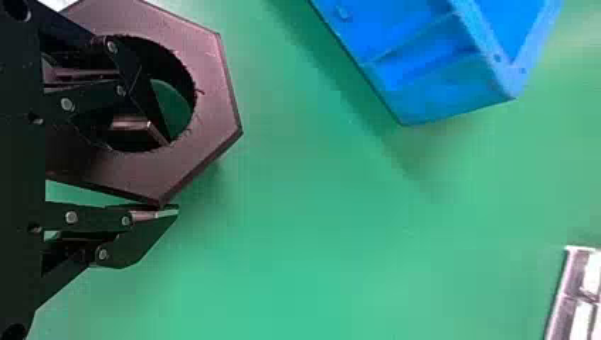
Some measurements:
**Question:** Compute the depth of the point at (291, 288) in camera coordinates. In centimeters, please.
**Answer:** 23 centimeters

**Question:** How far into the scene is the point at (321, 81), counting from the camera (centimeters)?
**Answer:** 26 centimeters

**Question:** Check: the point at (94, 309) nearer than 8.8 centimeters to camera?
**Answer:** Nope

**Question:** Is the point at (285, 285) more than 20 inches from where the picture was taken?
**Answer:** Nope

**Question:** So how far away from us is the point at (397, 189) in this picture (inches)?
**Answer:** 12 inches

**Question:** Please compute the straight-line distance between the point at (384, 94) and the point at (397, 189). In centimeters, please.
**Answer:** 9 centimeters

